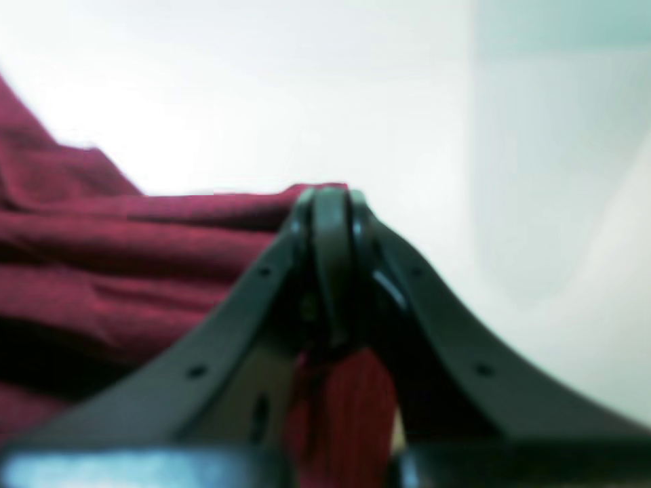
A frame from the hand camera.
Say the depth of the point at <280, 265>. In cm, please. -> Approximately 8.8 centimetres.
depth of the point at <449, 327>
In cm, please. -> Approximately 6.6 centimetres.
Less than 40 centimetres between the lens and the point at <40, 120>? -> Yes.
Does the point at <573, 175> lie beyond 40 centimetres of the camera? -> No.
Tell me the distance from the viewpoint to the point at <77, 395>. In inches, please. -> Approximately 6.6 inches.
